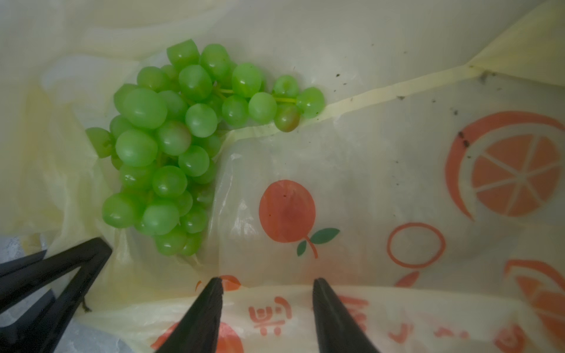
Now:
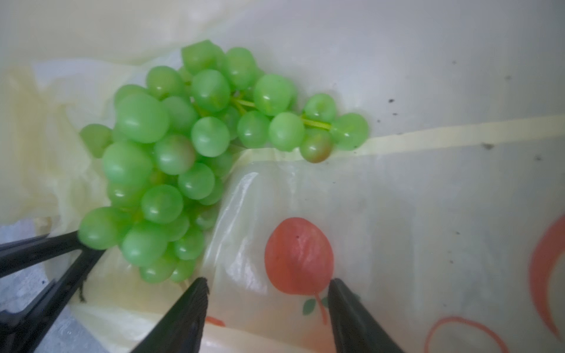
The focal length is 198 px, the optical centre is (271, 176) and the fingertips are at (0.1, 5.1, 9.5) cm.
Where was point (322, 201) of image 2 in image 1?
[298, 163]
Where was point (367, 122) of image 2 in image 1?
[323, 93]
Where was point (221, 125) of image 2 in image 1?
[209, 109]
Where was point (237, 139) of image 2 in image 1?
[222, 122]
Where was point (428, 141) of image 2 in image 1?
[365, 100]
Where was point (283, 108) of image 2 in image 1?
[257, 90]
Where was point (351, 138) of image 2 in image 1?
[312, 107]
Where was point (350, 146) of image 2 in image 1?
[313, 113]
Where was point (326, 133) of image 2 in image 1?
[293, 106]
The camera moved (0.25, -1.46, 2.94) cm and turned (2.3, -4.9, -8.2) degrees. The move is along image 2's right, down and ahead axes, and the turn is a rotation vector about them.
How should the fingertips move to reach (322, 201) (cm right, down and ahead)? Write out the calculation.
Same point in image 1: (298, 163)
Lens distortion: small, but non-square pixels can throw off triangulation
Depth by eye ≈ 12.2 cm
Right of the camera = (x − centre x) × depth / focal length = (322 − 271) × 12.2 / 198 = 3.1 cm
Down from the camera = (y − centre y) × depth / focal length = (201 − 176) × 12.2 / 198 = 1.5 cm
Offset = (right, down, depth) − fingertips = (3.1, 1.5, 12.2) − (0.1, 5.1, 9.5) = (3.0, -3.6, 2.7) cm
Between the fingers? no
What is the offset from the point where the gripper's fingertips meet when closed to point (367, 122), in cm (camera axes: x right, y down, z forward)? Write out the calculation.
Same point in image 1: (323, 93)
Lens distortion: small, but non-square pixels can throw off triangulation
Depth by eye ≈ 11.4 cm
Right of the camera ≈ 5.6 cm
Down from the camera ≈ -2.9 cm
Offset = (right, down, depth) − fingertips = (5.6, -2.9, 11.4) − (0.1, 5.1, 9.5) = (5.5, -8.0, 1.9) cm
Between the fingers? no
